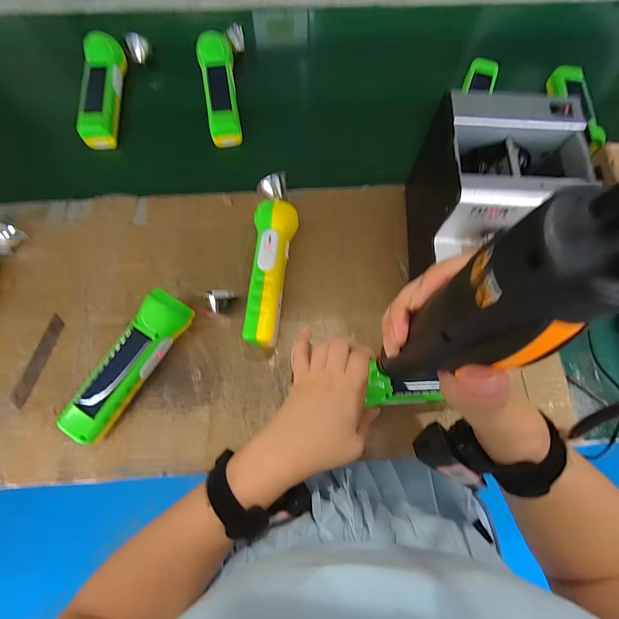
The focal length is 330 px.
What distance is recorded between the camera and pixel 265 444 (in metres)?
0.282

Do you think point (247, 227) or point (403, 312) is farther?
point (247, 227)

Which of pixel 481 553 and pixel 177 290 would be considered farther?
pixel 177 290

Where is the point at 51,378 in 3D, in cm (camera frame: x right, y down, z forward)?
(-28.4, 7.6, 36.0)

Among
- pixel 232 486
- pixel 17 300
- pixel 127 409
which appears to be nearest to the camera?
pixel 232 486

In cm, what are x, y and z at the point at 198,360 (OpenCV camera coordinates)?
(-12.5, 5.7, 36.7)

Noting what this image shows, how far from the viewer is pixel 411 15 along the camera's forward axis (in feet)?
2.712

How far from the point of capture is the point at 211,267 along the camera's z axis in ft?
1.336

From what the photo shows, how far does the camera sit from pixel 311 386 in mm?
304

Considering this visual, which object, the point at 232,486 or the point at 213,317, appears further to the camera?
the point at 213,317

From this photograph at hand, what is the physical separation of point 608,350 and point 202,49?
66.3 centimetres

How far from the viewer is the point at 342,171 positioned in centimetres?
109.1

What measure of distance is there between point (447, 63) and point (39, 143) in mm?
1004

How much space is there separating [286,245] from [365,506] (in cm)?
27.7

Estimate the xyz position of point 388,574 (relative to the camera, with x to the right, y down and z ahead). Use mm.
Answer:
(46, 154, 189)

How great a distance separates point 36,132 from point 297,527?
0.889 m

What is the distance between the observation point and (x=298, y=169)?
41.65 inches

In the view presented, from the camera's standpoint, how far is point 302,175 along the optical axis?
3.521 feet

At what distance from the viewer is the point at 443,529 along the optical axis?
293mm

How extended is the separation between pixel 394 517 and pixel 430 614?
12.6cm

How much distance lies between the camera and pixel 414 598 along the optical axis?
0.176m

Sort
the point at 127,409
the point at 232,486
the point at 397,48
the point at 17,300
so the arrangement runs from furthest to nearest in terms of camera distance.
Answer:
the point at 397,48 > the point at 17,300 > the point at 127,409 > the point at 232,486

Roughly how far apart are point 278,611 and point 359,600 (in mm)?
44
